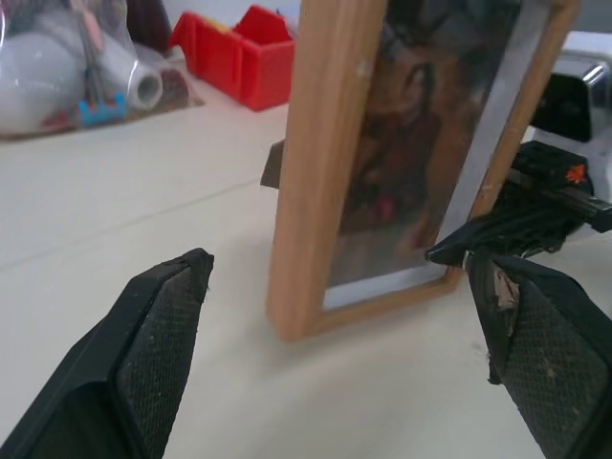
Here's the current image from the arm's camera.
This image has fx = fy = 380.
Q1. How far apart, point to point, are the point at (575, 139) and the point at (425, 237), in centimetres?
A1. That's roughly 8.3 cm.

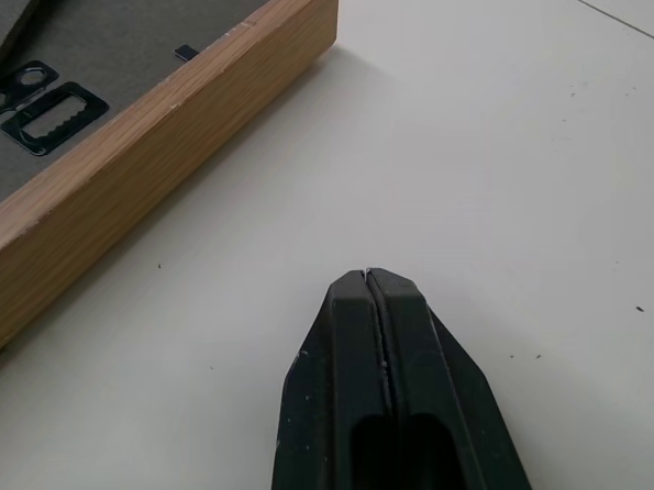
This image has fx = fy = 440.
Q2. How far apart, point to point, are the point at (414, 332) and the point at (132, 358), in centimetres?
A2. That's roughly 6.5 cm.

